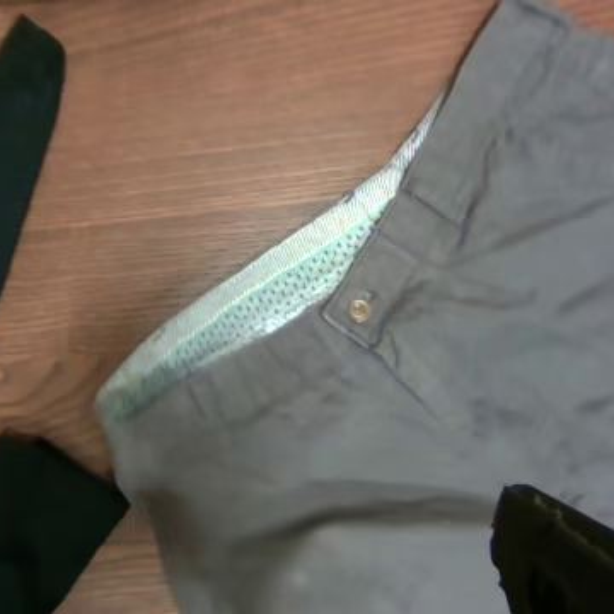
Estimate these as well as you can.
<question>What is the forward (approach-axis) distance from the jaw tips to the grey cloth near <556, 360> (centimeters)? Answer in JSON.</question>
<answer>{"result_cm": 25.7}</answer>
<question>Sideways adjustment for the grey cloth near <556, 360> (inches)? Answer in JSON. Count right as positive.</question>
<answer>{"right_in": 8.8}</answer>
